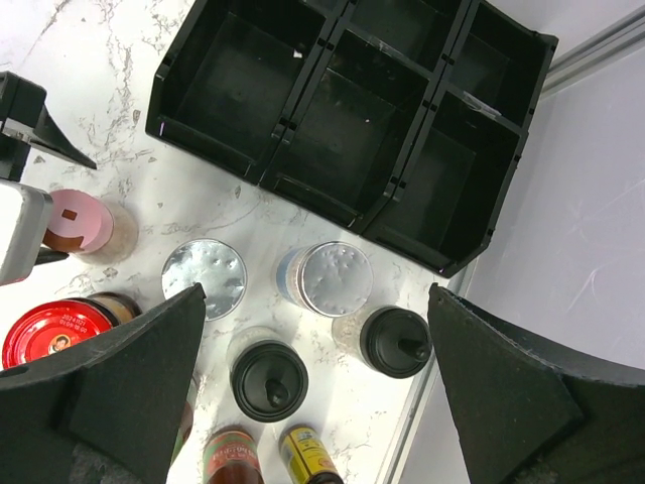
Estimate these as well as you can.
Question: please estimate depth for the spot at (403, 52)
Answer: 0.494 m

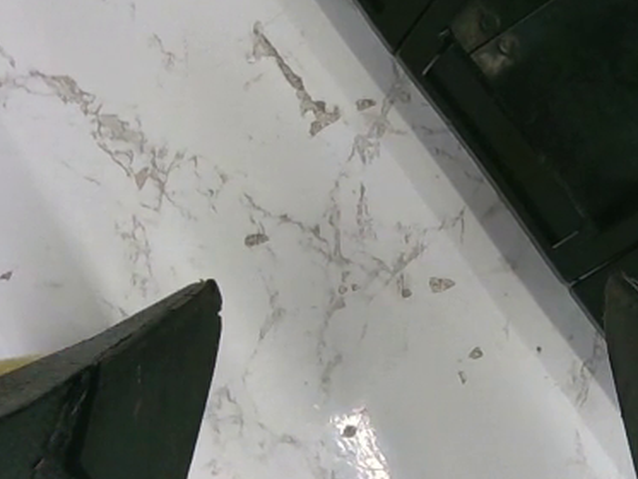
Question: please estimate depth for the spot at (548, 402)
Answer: 0.280 m

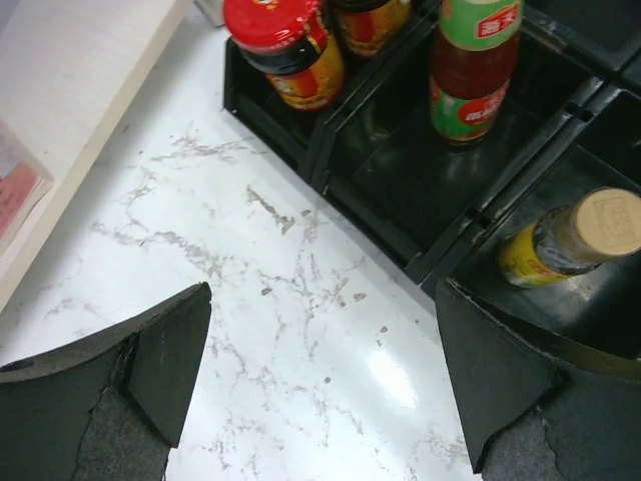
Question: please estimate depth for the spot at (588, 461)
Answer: 0.066 m

